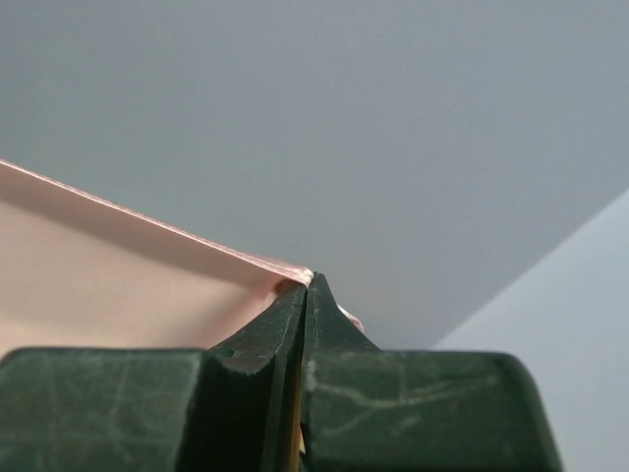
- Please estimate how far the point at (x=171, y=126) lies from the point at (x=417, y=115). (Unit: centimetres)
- 35.5 cm
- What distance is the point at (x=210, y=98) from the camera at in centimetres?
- 53.8 cm
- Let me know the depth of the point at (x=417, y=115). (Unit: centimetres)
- 51.0 cm
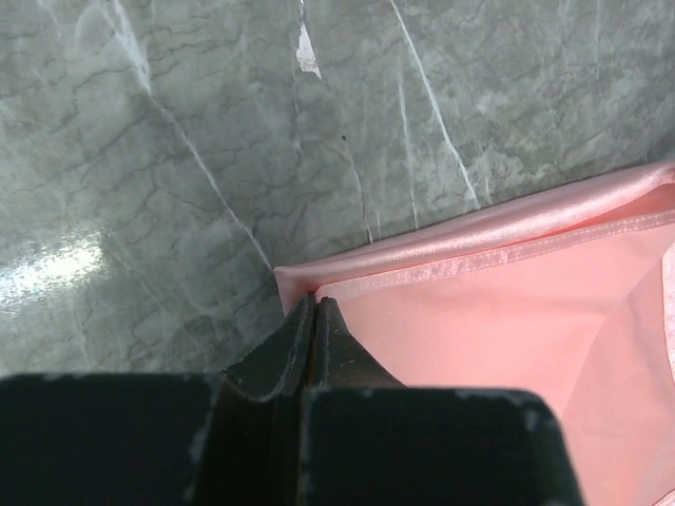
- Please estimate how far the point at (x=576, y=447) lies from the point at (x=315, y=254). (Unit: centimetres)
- 19.8 cm
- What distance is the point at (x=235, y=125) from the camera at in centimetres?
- 14.4 cm
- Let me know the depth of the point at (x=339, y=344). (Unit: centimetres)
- 9.7 cm
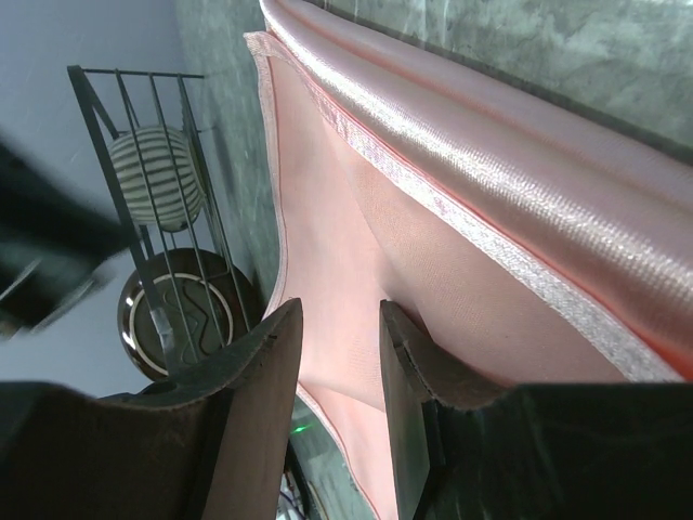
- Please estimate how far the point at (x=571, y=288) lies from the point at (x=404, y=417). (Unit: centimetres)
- 4.2 cm
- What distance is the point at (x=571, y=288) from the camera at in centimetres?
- 6.5 cm
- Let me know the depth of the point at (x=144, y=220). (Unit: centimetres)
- 42.2 cm
